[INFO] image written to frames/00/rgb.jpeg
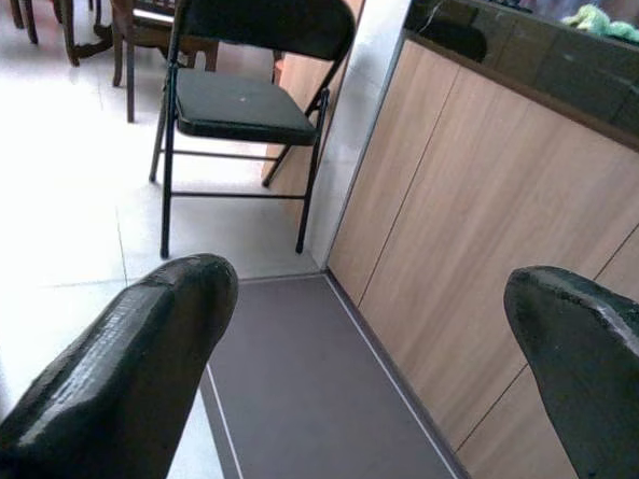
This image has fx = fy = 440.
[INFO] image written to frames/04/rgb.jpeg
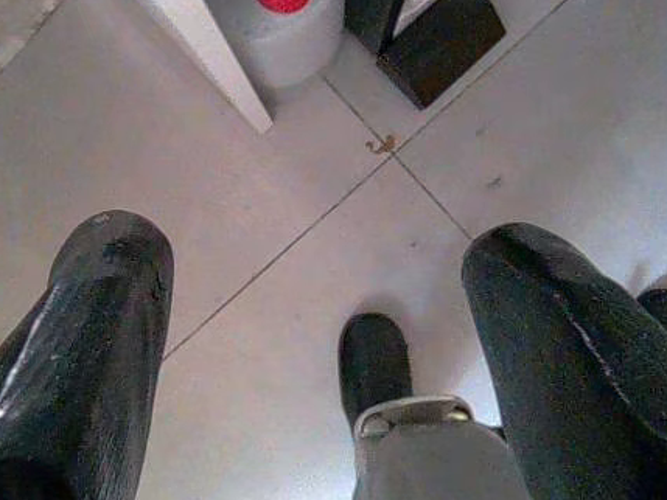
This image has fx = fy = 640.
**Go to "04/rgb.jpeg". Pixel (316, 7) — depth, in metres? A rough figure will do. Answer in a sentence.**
Pixel (316, 7) appears at a camera distance of 0.46 meters.

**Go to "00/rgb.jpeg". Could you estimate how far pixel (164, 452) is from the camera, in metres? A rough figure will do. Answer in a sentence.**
The camera's distance to pixel (164, 452) comes out to 0.07 meters.

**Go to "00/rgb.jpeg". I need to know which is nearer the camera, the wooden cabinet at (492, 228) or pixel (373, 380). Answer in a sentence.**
Out of the wooden cabinet at (492, 228) and pixel (373, 380), closest to the camera is the wooden cabinet at (492, 228).

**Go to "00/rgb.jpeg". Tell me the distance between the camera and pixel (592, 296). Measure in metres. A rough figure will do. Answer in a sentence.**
Relative to the camera, pixel (592, 296) sits at a depth of 0.08 meters.

